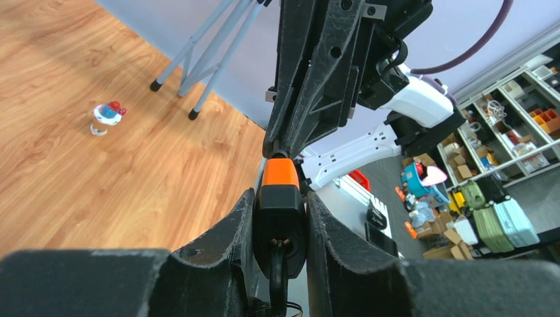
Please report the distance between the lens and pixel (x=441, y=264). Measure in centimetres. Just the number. 3
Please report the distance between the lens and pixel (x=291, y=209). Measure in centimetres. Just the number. 11
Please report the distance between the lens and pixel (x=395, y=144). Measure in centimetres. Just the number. 54
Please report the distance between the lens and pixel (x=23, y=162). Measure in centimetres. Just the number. 40
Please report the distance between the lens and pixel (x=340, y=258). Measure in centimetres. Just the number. 7
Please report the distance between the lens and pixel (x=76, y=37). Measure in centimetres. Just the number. 57
